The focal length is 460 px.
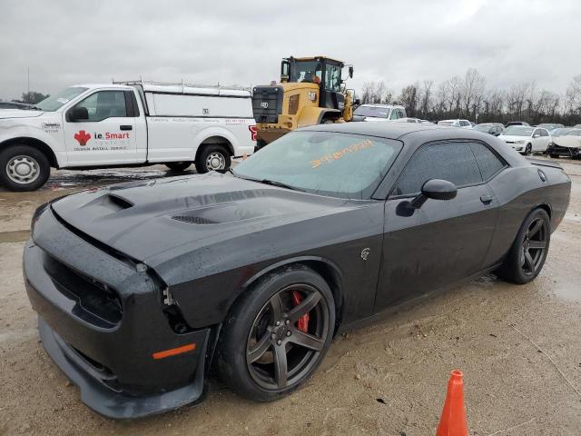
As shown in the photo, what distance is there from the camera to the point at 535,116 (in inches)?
2704

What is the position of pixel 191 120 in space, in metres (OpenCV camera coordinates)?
(-2.07, -2.03, 9.51)

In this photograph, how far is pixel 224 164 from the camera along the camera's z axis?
10195 mm

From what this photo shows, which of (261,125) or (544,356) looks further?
(261,125)

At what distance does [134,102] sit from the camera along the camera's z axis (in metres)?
8.77

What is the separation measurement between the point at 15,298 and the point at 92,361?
174cm

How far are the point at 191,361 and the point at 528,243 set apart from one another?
352cm

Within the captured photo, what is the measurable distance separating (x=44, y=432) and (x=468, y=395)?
88.5 inches

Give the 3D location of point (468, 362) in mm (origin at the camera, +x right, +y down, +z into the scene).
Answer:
(1162, 944, 2975)

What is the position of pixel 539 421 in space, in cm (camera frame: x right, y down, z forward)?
(134, 109, 245)

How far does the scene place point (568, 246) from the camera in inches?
230

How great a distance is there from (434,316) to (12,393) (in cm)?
289

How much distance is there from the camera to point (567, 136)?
21969mm

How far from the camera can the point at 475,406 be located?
2.54 m

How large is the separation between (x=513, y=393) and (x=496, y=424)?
362 millimetres

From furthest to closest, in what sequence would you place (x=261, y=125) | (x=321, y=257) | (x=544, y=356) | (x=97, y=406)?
(x=261, y=125)
(x=544, y=356)
(x=321, y=257)
(x=97, y=406)

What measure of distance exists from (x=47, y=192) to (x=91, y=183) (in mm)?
1339

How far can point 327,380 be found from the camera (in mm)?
2693

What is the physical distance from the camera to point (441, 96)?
7944cm

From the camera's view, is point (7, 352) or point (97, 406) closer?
point (97, 406)

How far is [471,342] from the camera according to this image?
3.24 m

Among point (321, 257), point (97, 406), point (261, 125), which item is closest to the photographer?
point (97, 406)

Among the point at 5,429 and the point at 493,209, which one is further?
the point at 493,209
